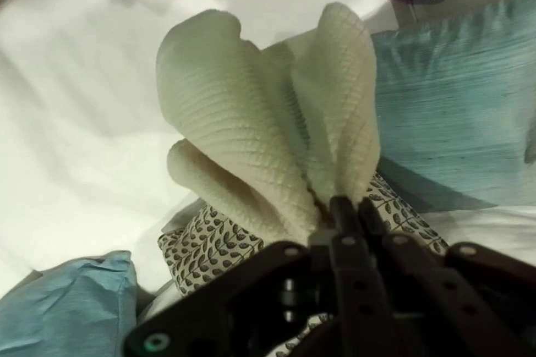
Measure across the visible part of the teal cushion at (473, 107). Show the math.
Actual span: about 29.2 cm
Edge pixels: (470, 11), (478, 208)
Span in the image = sqrt((478 - 470)^2 + (208 - 11)^2) = 197 px
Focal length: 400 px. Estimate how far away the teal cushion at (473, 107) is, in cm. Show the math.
Depth = focal length * actual span / span in the image = 400 * 29.2 / 197 = 59.3 cm
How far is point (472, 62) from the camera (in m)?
0.530
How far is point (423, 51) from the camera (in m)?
0.573
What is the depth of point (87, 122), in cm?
70.7
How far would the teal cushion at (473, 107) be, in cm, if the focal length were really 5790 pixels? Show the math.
Depth = focal length * actual span / span in the image = 5790 * 29.2 / 197 = 858.2 cm
